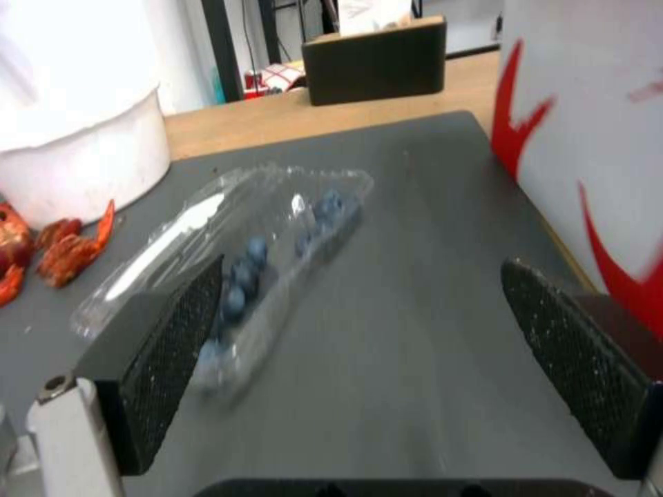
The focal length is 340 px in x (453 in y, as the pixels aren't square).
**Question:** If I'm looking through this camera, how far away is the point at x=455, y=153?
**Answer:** 0.384 meters

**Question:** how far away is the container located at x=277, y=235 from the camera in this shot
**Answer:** 0.328 meters

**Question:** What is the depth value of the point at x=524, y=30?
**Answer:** 0.264 meters

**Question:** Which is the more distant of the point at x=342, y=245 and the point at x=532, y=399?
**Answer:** the point at x=342, y=245

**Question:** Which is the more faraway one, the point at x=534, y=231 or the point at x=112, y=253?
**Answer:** the point at x=112, y=253

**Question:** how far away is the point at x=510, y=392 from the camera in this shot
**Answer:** 0.183 meters

